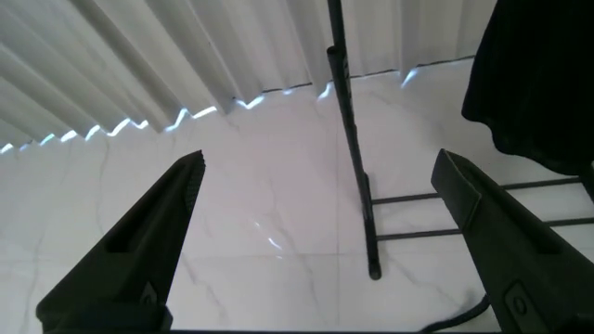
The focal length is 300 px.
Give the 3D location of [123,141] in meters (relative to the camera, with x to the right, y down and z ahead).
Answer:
(-0.989, -0.161, 1.720)

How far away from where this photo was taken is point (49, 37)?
1.294 m

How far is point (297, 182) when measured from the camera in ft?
4.237

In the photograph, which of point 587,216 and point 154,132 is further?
point 154,132

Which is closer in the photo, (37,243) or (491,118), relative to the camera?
(491,118)

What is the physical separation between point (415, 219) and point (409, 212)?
0.030 meters

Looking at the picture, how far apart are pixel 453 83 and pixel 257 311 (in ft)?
4.174

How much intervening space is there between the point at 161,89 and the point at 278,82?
0.612m

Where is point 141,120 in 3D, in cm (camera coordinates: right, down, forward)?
(-88.6, -28.4, 171.9)

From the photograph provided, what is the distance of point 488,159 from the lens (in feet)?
3.722

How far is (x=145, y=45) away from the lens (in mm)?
1314

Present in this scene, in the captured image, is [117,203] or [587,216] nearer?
[587,216]

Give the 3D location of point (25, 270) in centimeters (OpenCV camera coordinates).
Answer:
(-128.5, 48.2, 141.3)

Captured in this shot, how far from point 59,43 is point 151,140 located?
589 millimetres

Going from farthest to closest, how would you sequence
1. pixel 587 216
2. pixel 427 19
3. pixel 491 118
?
pixel 427 19, pixel 587 216, pixel 491 118

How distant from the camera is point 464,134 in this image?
3.987 feet

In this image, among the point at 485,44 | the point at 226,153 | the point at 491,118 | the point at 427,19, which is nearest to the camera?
the point at 485,44

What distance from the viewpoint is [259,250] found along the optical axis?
117.1 cm

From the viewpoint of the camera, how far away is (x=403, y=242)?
1047mm

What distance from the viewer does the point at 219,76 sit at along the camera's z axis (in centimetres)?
148.7

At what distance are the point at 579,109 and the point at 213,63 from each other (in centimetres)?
132.1

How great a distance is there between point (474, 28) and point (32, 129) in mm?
2475

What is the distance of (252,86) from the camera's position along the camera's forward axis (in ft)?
5.126
